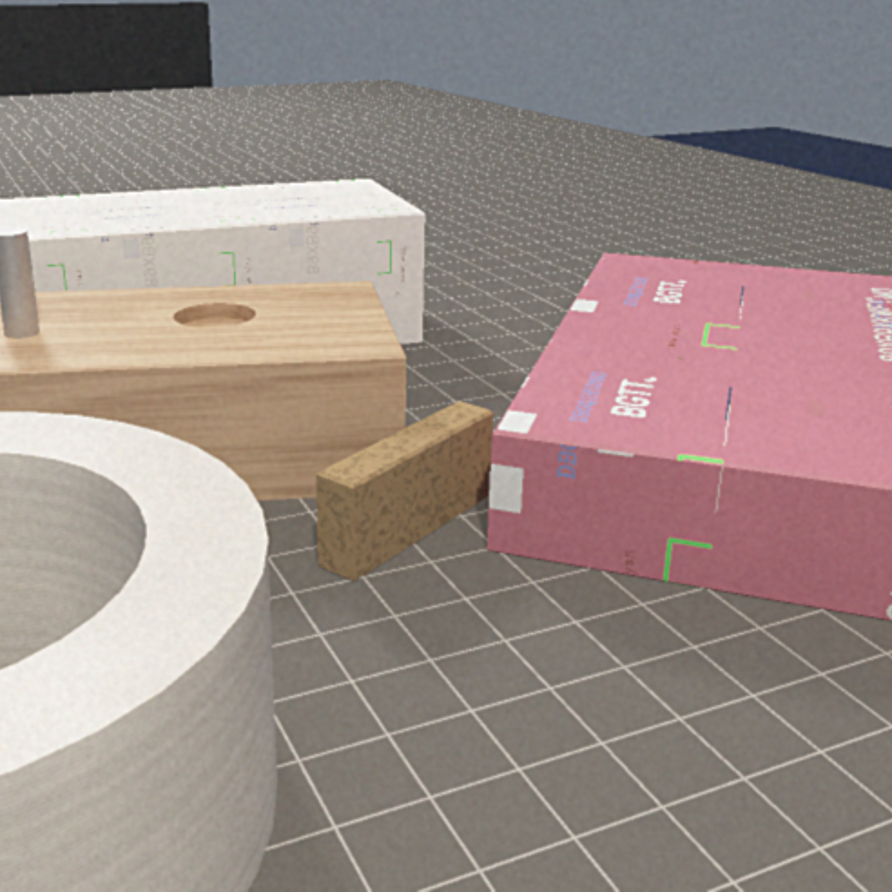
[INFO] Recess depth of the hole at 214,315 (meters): 0.005 m
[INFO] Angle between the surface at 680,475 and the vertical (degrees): 0°
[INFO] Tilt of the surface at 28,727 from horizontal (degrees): 0°
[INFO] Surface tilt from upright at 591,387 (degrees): 90°
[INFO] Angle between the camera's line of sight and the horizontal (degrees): 24°
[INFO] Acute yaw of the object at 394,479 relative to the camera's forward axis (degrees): 35°
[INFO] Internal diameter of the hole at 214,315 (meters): 0.023 m
